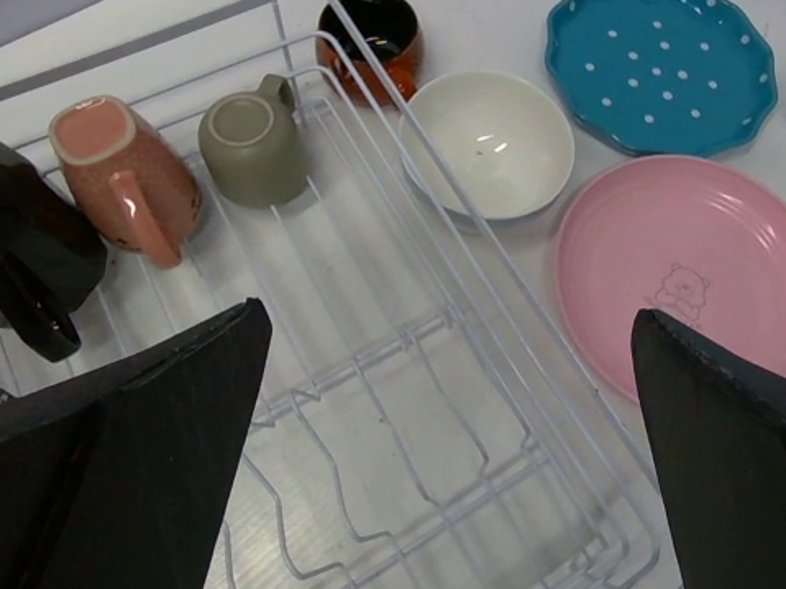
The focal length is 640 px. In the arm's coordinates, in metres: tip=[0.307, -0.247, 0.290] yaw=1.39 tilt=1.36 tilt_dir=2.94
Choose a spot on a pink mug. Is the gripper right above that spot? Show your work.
Pink mug: at (132, 184)
Where the gripper would land: (420, 480)
Error right in the picture ≈ -0.168 m
Error up in the picture ≈ 0.137 m
Picture right, in the arm's axes = (cos(yaw), sin(yaw)) = (cos(1.39), sin(1.39)) = (0.180, 0.984)
Picture up, in the arm's axes = (-sin(yaw), cos(yaw)) = (-0.984, 0.180)
Move = error right * picture right + error up * picture up = -0.168 * (0.180, 0.984) + 0.137 * (-0.984, 0.180) = (-0.165, -0.141) m
Target = tip + move = (0.307, -0.247) + (-0.165, -0.141) = (0.142, -0.388) m
Distance to move = sqrt((-0.165)^2 + (-0.141)^2) = 0.217 m
Lined up (within 0.02 m)? 0.217 >= 0.02, so no
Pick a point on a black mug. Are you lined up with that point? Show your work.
Black mug: at (28, 256)
Where the gripper would land: (420, 480)
Error right in the picture ≈ -0.215 m
Error up in the picture ≈ 0.095 m
Picture right, in the arm's axes = (cos(yaw), sin(yaw)) = (cos(1.39), sin(1.39)) = (0.180, 0.984)
Picture up, in the arm's axes = (-sin(yaw), cos(yaw)) = (-0.984, 0.180)
Move = error right * picture right + error up * picture up = -0.215 * (0.180, 0.984) + 0.095 * (-0.984, 0.180) = (-0.132, -0.194) m
Target = tip + move = (0.307, -0.247) + (-0.132, -0.194) = (0.175, -0.441) m
Distance to move = sqrt((-0.132)^2 + (-0.194)^2) = 0.235 m
Lined up (within 0.02 m)? 0.235 >= 0.02, so no
